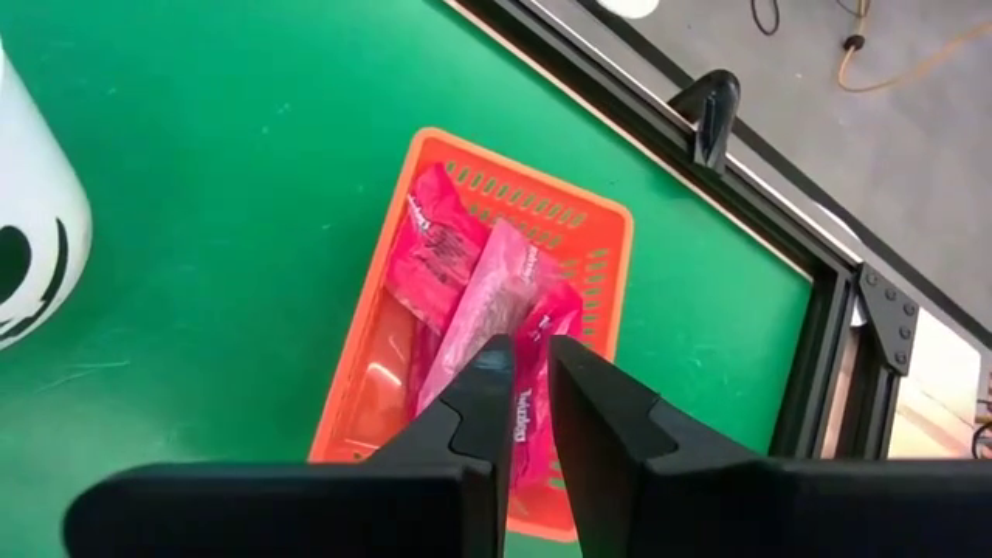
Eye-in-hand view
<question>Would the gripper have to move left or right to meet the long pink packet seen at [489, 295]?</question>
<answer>left</answer>
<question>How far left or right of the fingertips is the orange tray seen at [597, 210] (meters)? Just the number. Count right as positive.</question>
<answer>0.040</answer>
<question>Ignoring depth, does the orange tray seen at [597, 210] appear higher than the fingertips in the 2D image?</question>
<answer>yes</answer>
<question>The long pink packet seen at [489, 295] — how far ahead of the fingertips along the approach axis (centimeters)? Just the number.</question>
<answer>13.7</answer>
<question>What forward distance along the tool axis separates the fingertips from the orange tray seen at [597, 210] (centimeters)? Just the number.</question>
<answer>15.2</answer>
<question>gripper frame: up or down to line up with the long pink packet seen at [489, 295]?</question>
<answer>down</answer>
